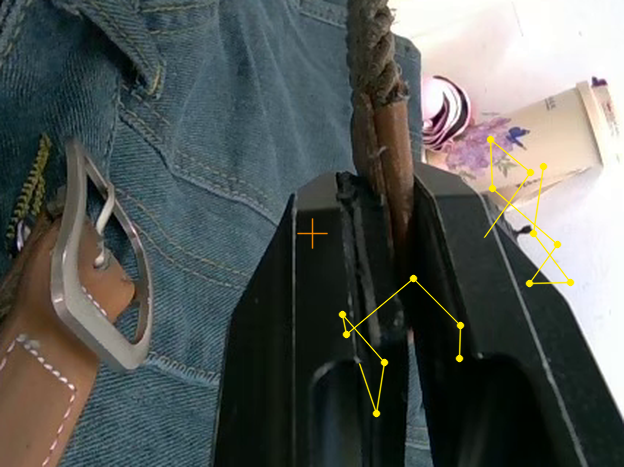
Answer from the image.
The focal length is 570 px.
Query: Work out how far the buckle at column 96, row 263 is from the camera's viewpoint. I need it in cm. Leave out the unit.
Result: 12.9
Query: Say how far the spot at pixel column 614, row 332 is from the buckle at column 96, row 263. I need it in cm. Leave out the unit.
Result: 54.5
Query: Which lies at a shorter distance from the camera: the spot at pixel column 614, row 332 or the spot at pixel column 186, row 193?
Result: spot at pixel column 186, row 193
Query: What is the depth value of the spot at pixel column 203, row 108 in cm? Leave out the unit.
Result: 21.5
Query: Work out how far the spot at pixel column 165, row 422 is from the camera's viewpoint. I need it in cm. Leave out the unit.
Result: 15.3
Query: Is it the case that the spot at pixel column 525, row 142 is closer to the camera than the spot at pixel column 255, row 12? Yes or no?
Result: No.
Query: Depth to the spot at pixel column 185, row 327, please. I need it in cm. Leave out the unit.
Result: 17.1
